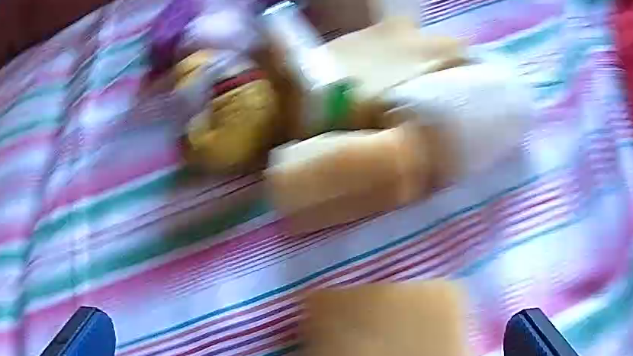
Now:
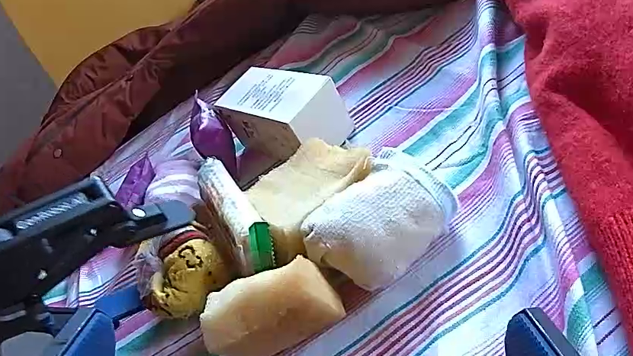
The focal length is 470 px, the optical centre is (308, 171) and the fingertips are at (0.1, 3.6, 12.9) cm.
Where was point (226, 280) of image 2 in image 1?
[285, 135]
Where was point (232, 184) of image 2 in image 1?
[309, 35]
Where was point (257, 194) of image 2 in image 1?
[335, 52]
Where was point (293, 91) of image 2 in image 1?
out of view
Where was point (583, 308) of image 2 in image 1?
out of view
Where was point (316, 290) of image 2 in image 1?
[409, 166]
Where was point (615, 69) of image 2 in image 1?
out of view
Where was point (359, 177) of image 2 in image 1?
[448, 65]
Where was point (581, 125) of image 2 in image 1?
out of view
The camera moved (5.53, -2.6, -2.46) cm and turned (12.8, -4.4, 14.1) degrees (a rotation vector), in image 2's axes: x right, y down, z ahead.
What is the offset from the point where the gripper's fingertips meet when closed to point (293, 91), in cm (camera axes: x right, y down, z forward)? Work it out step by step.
In image 1: out of view, so can't triangulate
Estimated depth ~ 34.0 cm
Right of the camera = (x - centre x) * depth / focal length = (293 - 308) * 34.0 / 470 = -1.1 cm
Down from the camera = (y - centre y) * depth / focal length = (91 - 171) * 34.0 / 470 = -5.8 cm
From the fingertips = (right, down, depth) - fingertips = (-1.1, -5.8, 34.0) - (0.1, 3.6, 12.9) = (-1.2, -9.4, 21.1) cm
Is that point where the fingertips would close? no
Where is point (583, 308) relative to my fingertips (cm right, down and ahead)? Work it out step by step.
In image 1: out of view, so can't triangulate
Estimated depth ~ 17.1 cm
Right of the camera ~ 11.8 cm
Down from the camera ~ 5.9 cm
From the fingertips = (right, down, depth) - fingertips = (11.8, 5.9, 17.1) - (0.1, 3.6, 12.9) = (11.7, 2.3, 4.2) cm
Is that point where the fingertips would close? no
